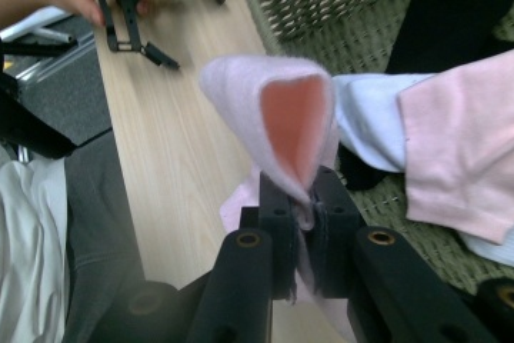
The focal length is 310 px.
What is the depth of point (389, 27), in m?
0.296
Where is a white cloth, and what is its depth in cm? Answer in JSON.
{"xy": [17, 295], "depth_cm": 34.2}
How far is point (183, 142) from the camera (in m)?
0.331
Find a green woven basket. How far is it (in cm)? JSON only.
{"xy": [340, 32], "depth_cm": 30.7}
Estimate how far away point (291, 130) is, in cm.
10.9
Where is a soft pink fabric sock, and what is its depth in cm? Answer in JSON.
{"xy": [477, 173], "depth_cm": 21.7}
